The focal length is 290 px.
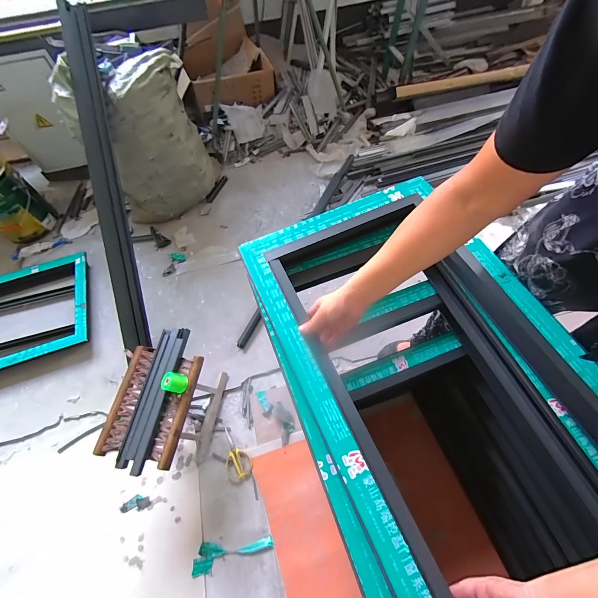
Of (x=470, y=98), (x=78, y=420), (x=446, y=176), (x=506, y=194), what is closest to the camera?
(x=506, y=194)

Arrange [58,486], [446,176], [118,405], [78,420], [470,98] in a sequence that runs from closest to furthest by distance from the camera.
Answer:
[118,405]
[58,486]
[78,420]
[446,176]
[470,98]

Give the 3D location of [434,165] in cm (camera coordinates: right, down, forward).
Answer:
(76.1, -75.4, 161.9)

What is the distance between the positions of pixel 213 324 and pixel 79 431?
2.058 ft

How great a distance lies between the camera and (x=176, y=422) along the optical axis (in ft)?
2.73

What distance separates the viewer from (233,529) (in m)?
0.94

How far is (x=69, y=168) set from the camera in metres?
1.70

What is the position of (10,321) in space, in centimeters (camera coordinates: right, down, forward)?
(-130.6, 10.1, 130.2)

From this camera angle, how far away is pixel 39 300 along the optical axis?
1.36 m

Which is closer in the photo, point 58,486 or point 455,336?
point 455,336

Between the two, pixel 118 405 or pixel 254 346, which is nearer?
pixel 118 405

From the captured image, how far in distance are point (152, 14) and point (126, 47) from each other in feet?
0.70

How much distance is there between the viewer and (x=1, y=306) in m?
1.34

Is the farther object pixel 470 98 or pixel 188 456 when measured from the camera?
pixel 470 98

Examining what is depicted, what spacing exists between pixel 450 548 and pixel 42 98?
8.000 feet

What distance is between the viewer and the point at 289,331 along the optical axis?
54.5 cm

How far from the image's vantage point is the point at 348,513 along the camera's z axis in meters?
0.47

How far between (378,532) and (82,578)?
3.443 ft

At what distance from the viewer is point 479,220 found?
0.37 metres

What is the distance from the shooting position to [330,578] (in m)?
0.86

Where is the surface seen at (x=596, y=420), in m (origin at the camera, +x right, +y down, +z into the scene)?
(0.507, 0.207, 0.491)

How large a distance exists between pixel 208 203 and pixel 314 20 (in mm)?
1553

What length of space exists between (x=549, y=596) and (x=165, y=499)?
104.8cm
